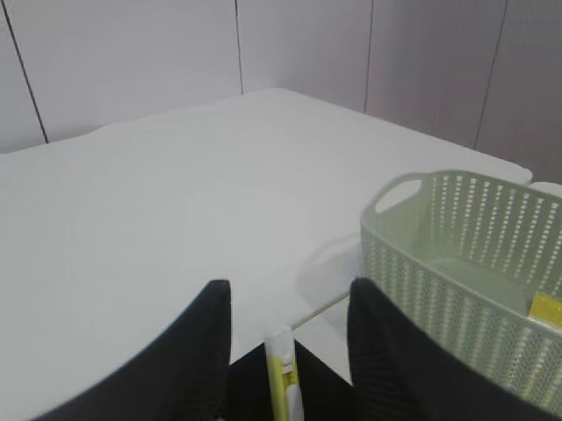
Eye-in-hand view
Q: How far forward of the tool tip is the yellow-and-white knife, along the tool axis? Answer in cm. Use a full sentence.
A: In the gripper's forward direction, the gap from the tips to the yellow-and-white knife measures 6.4 cm.
Q: Does the ray from the fingers go within 5 cm of the yellow-and-white knife?
A: Nope.
